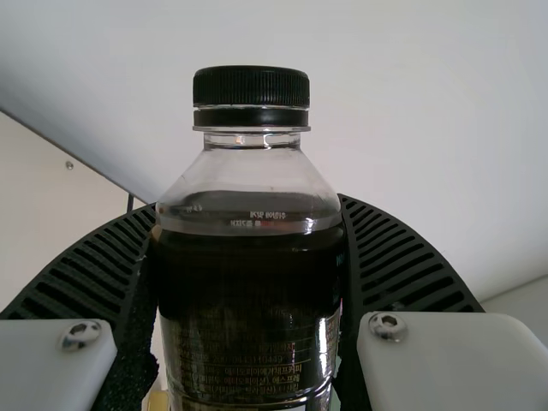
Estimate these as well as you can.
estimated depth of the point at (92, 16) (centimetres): 40.6
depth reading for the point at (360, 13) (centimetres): 41.7
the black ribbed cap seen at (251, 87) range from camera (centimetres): 9.5
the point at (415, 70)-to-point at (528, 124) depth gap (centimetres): 8.0
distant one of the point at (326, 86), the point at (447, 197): point at (447, 197)
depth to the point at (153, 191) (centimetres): 75.6
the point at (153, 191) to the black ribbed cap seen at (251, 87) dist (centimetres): 71.3
